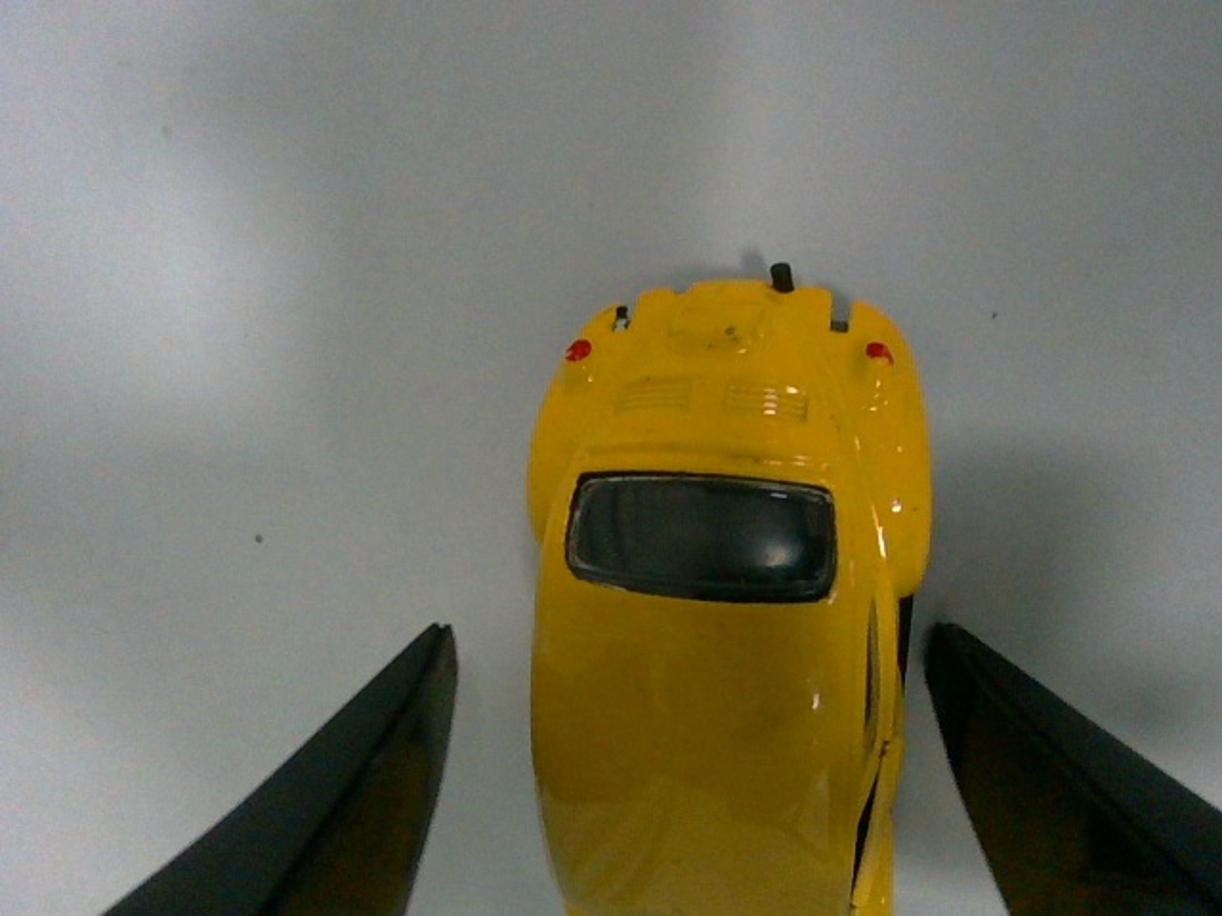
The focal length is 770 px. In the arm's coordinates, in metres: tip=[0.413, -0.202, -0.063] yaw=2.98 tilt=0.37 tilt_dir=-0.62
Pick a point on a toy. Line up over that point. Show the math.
Toy: at (722, 649)
Spot straight below the gripper: (677, 629)
Error right in the image ≈ 0.010 m
Error up in the image ≈ 0.014 m (as if seen from straight overhead; perspective puts the point's pixel below the landing spot)
Image right, in the arm's axes = (cos(yaw), sin(yaw)) = (cos(2.98), sin(2.98)) = (-0.987, 0.161)
Image up, in the arm's axes = (-sin(yaw), cos(yaw)) = (-0.161, -0.987)
Move = error right * image right + error up * image up = 0.010 * (-0.987, 0.161) + 0.014 * (-0.161, -0.987) = (-0.012, -0.012) m
Goal = tip + move = (0.413, -0.202) + (-0.012, -0.012) = (0.401, -0.214) m
Distance to move = sqrt((-0.012)^2 + (-0.012)^2) = 0.017 m
Lined up already (within 0.02 m)? 0.017 < 0.02, so yes
